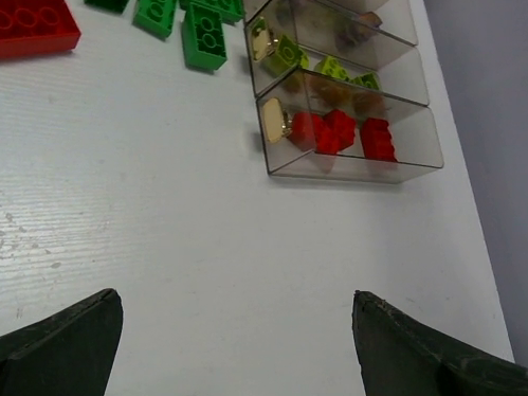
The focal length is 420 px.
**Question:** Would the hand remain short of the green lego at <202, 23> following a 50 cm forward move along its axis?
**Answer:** No

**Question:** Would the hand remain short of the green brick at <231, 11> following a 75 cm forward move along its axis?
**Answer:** No

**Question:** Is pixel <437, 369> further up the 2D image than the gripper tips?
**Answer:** No

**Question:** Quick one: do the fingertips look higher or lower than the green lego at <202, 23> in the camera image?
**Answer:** Lower

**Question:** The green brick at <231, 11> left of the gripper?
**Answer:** Yes

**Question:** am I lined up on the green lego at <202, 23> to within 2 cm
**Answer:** No

